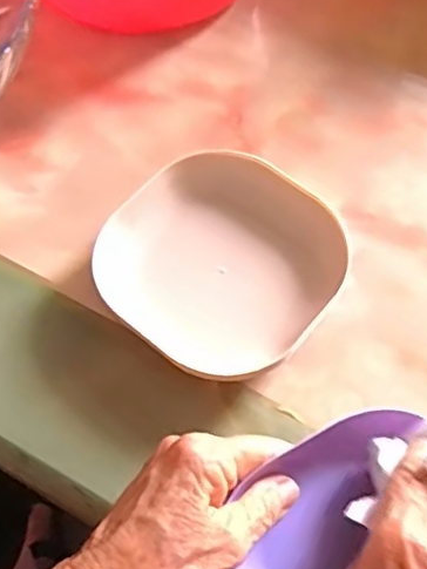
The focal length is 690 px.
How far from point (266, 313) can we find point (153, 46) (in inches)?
9.52

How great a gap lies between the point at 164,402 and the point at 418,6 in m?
0.35

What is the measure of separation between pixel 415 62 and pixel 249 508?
340 millimetres

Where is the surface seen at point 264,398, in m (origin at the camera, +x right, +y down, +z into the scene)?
(0.029, 0.064, 0.389)

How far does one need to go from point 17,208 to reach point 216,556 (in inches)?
10.15

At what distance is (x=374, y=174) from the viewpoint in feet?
1.50

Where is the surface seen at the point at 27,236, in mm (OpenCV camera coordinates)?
(-118, -31, 436)

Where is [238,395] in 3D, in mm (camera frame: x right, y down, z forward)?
(14, 62, 388)

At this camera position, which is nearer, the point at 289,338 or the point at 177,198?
the point at 289,338

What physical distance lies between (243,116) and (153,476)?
26.6 centimetres

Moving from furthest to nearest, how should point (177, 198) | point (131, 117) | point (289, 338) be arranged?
point (131, 117), point (177, 198), point (289, 338)

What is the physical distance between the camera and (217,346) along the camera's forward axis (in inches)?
14.72

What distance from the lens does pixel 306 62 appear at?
19.56 inches

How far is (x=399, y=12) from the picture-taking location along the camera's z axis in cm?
51.3

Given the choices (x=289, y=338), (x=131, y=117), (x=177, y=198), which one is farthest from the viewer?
(x=131, y=117)

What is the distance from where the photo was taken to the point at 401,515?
0.937 ft

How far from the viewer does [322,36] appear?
50.5cm

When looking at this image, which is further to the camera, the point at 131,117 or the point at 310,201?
the point at 131,117

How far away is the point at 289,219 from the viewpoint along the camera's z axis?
0.40 m

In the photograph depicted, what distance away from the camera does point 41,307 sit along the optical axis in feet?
1.35

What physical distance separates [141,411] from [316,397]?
0.323 feet

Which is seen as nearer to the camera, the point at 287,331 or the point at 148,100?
the point at 287,331

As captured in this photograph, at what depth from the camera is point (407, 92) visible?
484mm
